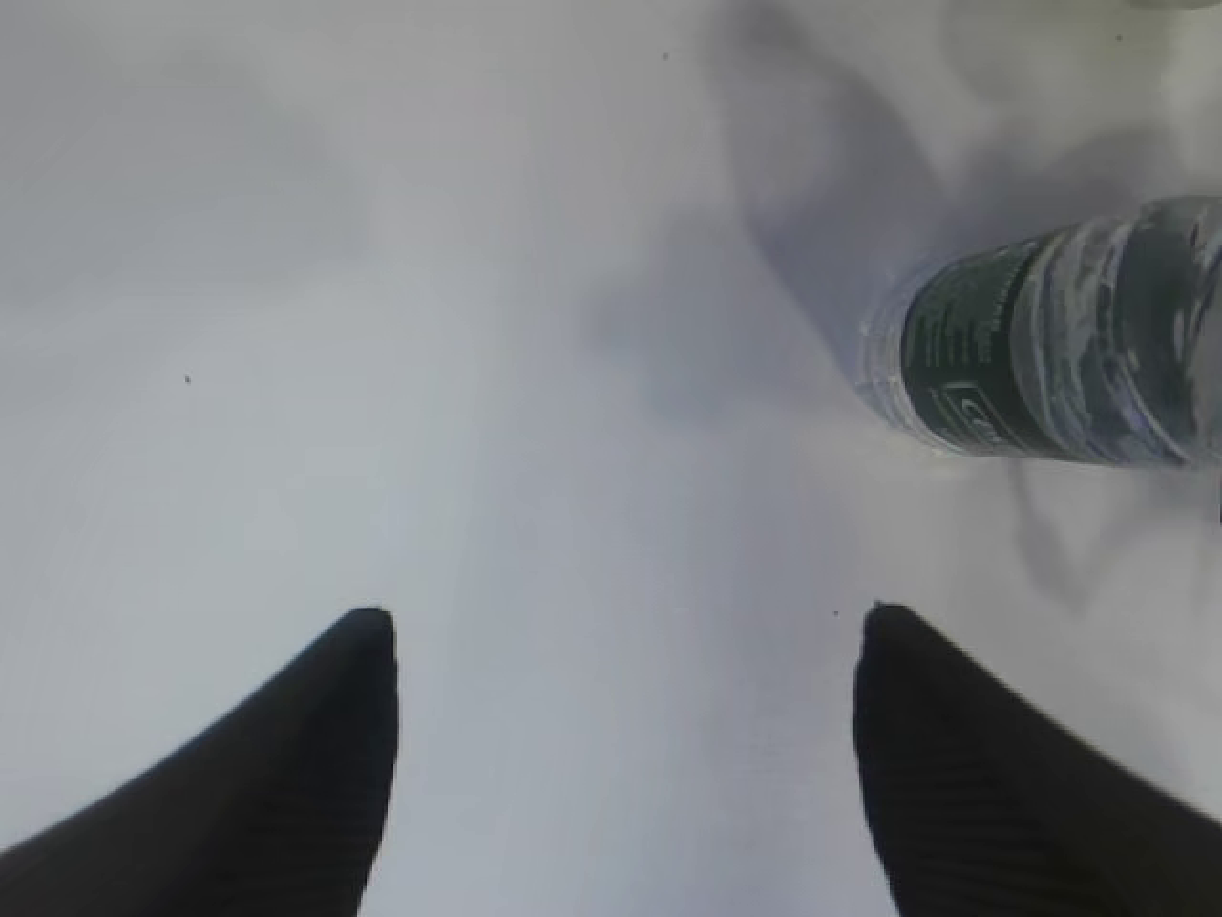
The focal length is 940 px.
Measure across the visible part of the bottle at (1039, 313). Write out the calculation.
Real size ≈ 5.0 cm
Opposite edges: (1039, 237), (1039, 455)
Apparent size = 455 - 237 = 218 px
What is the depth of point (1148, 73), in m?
0.300
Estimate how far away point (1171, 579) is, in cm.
30.6
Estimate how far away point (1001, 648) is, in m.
0.297
